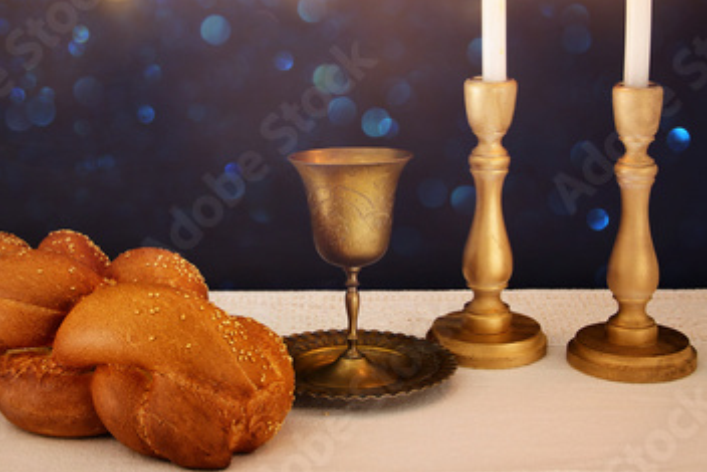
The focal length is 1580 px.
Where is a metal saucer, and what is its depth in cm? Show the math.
Position in the image: (382, 358)
Opposite edges: (294, 364), (454, 366)
Span in pixels = sqrt((454 - 294)^2 + (366 - 364)^2) = 160 px
Physical span ≈ 10.4 cm
Distance from the camera = focal length * physical span / span in pixels = 1580 * 10.4 / 160 = 102.7 cm
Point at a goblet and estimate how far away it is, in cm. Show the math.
Position in the image: (354, 248)
Opposite edges: (346, 147), (364, 394)
Span in pixels = sqrt((364 - 346)^2 + (394 - 147)^2) = 248 px
Physical span ≈ 15.4 cm
Distance from the camera = focal length * physical span / span in pixels = 1580 * 15.4 / 248 = 98.1 cm
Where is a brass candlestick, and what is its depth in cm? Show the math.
Position in the image: (633, 264)
Opposite edges: (631, 380), (637, 89)
Span in pixels = sqrt((637 - 631)^2 + (380 - 89)^2) = 291 px
Physical span ≈ 19.0 cm
Distance from the camera = focal length * physical span / span in pixels = 1580 * 19.0 / 291 = 103.2 cm
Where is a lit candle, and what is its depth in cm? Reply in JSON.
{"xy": [637, 7], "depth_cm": 101.4}
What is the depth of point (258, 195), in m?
1.270
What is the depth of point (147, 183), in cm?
126.7
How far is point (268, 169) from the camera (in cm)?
126.5
